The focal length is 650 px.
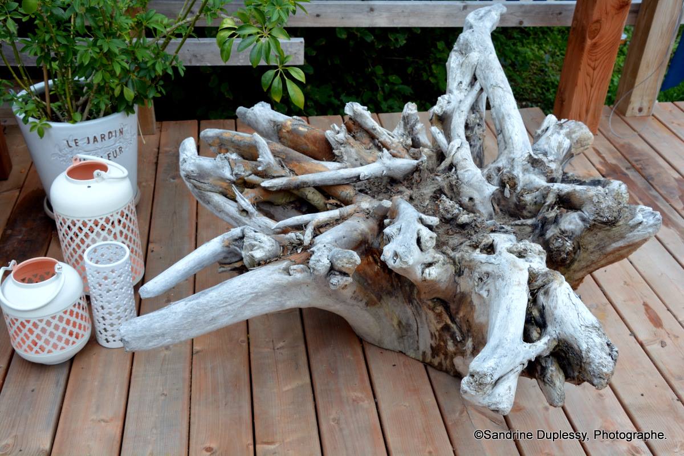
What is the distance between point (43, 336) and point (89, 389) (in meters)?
0.20

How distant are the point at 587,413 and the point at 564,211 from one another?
23.0 inches

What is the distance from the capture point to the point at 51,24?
6.95 feet

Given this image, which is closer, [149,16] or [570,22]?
[149,16]

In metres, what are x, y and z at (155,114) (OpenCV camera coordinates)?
(-1.04, -0.63, 3.63)

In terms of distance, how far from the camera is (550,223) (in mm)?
1819

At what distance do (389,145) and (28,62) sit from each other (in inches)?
66.3

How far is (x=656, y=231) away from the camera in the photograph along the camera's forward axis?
5.59ft

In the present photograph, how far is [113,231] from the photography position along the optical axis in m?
2.11

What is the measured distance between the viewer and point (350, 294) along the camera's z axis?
1.83m

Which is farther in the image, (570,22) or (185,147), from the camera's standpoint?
(570,22)

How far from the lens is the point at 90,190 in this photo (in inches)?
80.0

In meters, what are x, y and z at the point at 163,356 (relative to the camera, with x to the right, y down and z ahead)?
(-0.55, 0.40, 2.00)

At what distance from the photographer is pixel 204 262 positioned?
1.75 meters

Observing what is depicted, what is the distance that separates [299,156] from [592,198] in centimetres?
88

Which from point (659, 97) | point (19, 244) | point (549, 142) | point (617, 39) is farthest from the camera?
point (659, 97)

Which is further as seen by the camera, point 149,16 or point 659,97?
point 659,97

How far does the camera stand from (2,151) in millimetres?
2686

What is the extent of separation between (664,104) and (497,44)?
1.03 meters

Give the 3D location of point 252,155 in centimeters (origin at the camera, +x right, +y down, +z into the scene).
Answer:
(-29, -24, 212)

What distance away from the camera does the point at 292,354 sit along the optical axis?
2023mm

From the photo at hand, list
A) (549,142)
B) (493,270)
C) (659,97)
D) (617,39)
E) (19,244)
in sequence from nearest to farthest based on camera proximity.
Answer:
(493,270) < (549,142) < (19,244) < (617,39) < (659,97)

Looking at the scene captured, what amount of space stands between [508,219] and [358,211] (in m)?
0.44
